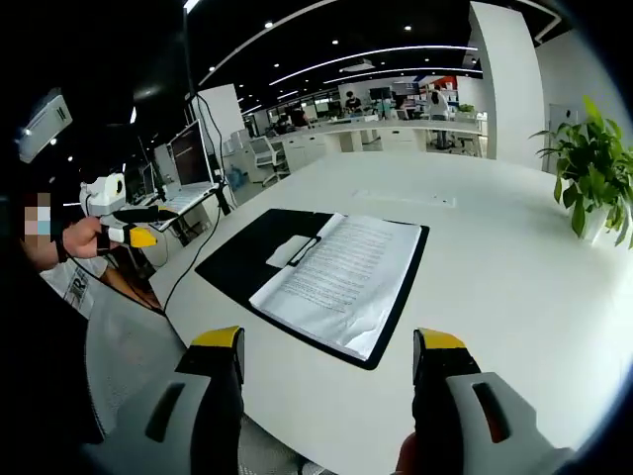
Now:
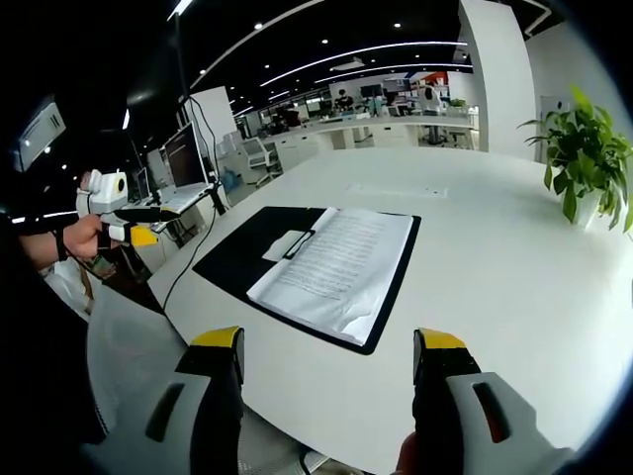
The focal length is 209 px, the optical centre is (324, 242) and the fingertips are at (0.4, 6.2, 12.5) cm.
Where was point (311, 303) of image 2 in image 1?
[315, 314]
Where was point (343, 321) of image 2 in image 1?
[347, 335]
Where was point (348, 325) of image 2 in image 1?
[352, 340]
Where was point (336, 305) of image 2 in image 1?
[341, 318]
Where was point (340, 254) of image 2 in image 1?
[346, 264]
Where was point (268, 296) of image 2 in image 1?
[271, 304]
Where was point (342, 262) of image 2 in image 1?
[348, 273]
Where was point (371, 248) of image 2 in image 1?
[378, 259]
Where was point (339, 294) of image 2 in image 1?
[344, 306]
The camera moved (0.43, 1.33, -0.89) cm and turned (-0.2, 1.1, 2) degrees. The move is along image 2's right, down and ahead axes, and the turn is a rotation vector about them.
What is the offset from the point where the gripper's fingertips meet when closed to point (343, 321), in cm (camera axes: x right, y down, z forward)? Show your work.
Match in image 1: (347, 335)
Lens distortion: too large to triangulate
Depth by eye ~ 25.3 cm
Right of the camera ~ 2.4 cm
Down from the camera ~ 10.1 cm
From the fingertips = (right, down, depth) - fingertips = (2.4, 10.1, 25.3) - (0.4, 6.2, 12.5) = (2.0, 3.9, 12.8) cm
Between the fingers? no
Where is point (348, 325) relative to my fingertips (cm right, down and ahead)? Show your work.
Match in image 1: (352, 340)
Lens distortion: too large to triangulate
Depth by eye ~ 24.4 cm
Right of the camera ~ 3.0 cm
Down from the camera ~ 10.4 cm
From the fingertips = (right, down, depth) - fingertips = (3.0, 10.4, 24.4) - (0.4, 6.2, 12.5) = (2.6, 4.2, 11.9) cm
Between the fingers? no
